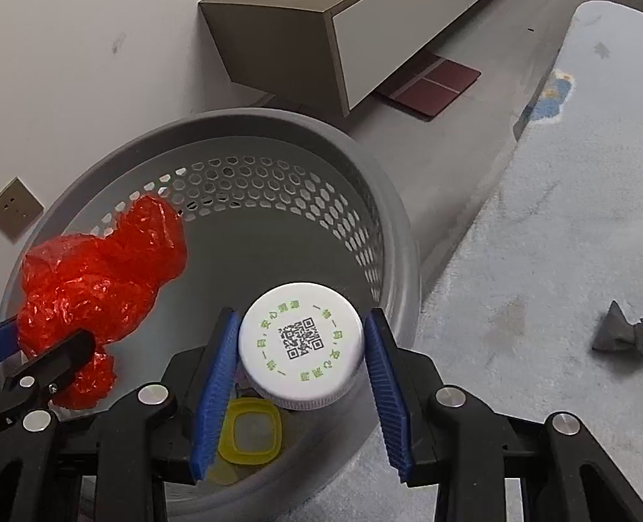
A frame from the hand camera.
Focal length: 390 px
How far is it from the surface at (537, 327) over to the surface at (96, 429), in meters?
0.174 m

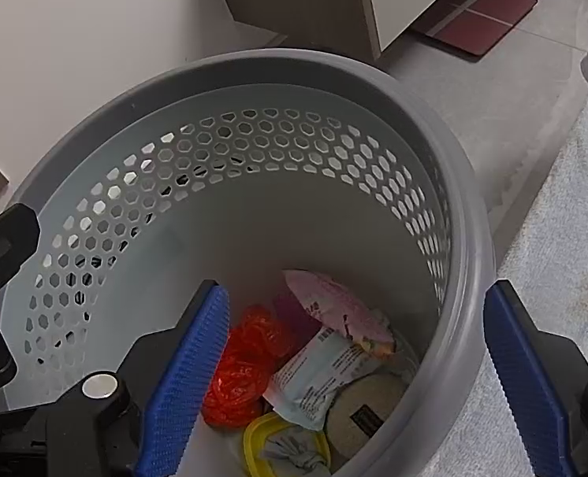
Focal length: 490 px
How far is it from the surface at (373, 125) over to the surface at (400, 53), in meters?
0.758 m

